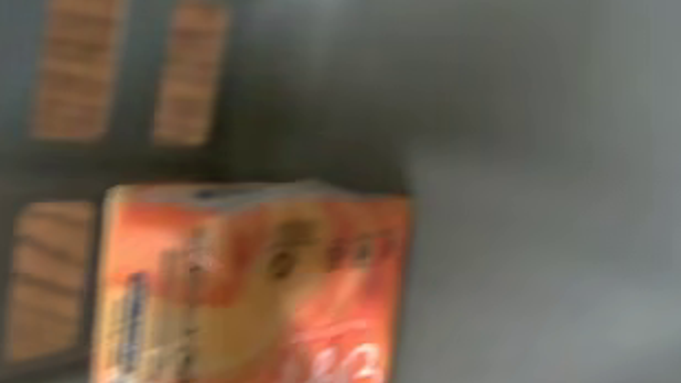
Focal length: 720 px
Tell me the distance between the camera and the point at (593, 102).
128 millimeters

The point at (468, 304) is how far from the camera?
140 millimeters

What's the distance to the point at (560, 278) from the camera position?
131 millimeters

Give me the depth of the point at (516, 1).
135 millimeters

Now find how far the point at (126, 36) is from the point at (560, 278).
87 millimeters

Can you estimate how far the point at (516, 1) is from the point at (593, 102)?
24 millimeters

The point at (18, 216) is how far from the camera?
116 millimeters

